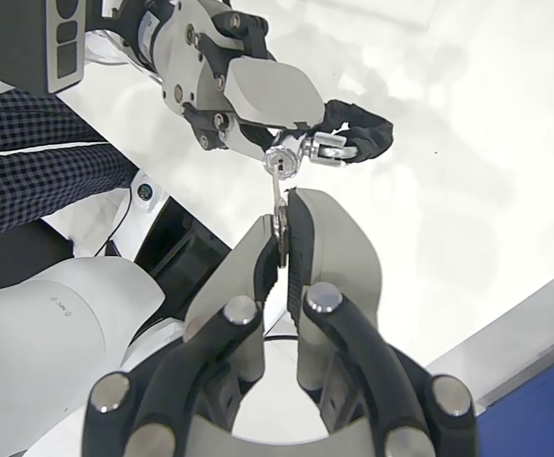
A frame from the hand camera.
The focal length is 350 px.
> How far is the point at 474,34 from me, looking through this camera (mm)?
387 mm
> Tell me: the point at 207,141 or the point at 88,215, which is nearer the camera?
the point at 207,141
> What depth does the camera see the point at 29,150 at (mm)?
863 mm
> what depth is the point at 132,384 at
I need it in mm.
74 mm
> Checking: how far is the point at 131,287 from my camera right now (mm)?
627 mm
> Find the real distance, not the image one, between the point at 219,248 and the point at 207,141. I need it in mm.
776 mm
